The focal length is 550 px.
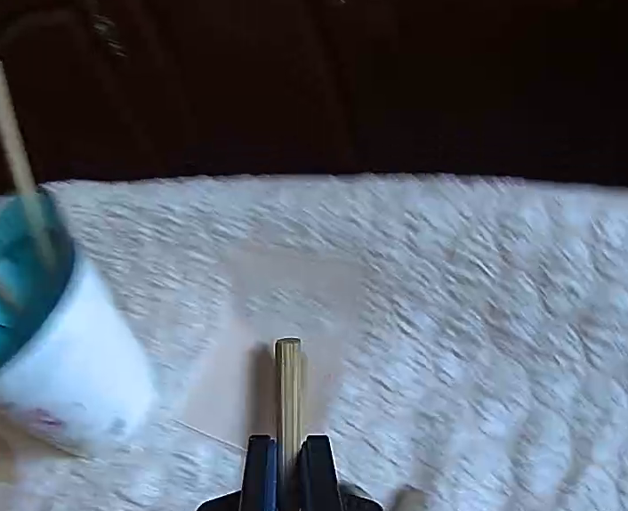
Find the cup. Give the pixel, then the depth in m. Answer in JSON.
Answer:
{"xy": [57, 358], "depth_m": 0.259}

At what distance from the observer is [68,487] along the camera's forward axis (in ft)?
0.99

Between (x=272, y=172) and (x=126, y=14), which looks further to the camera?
(x=272, y=172)

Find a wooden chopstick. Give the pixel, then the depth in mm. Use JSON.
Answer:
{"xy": [288, 385], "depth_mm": 133}

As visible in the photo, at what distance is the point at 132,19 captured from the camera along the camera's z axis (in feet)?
2.66

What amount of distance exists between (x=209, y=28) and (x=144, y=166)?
0.36 meters

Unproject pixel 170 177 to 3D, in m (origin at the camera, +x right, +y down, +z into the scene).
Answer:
(-0.285, -0.160, 1.070)

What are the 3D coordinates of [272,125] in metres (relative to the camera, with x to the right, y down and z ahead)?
(-0.069, -0.223, 0.925)

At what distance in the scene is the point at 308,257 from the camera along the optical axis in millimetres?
343

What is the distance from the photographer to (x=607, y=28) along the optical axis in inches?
25.40

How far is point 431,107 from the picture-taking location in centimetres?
82.6

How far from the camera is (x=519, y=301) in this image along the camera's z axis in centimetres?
28.1

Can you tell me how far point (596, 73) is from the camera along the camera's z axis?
700 mm

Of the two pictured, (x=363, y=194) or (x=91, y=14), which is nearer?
(x=363, y=194)

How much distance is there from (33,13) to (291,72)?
0.48 m

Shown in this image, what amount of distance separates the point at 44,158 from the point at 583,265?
1.12 metres

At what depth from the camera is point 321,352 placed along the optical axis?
320 millimetres

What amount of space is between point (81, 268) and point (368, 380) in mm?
170

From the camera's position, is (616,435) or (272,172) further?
(272,172)
